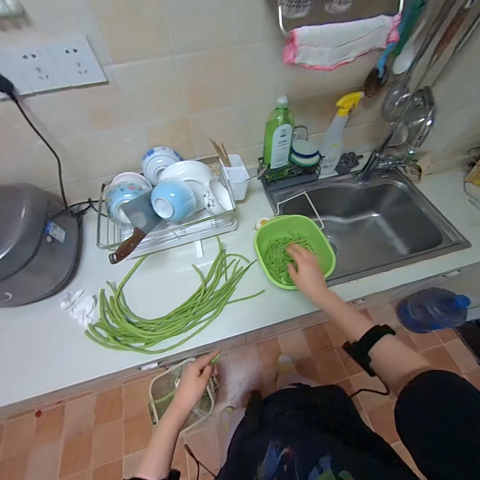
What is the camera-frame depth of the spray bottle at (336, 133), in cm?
76.8
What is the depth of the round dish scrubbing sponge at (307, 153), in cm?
78.5
